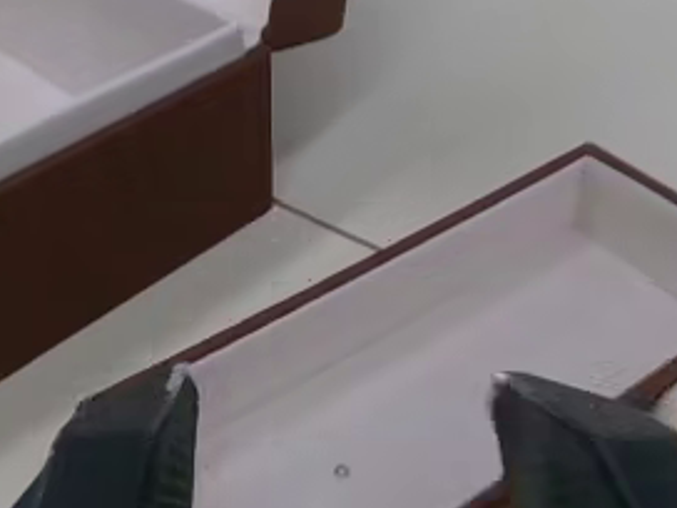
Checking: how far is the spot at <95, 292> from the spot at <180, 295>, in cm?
2.5

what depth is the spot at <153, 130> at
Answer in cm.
22.5

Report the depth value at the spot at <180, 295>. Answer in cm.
25.1

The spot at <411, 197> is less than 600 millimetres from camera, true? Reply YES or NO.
YES

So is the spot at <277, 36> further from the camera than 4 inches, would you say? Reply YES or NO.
YES

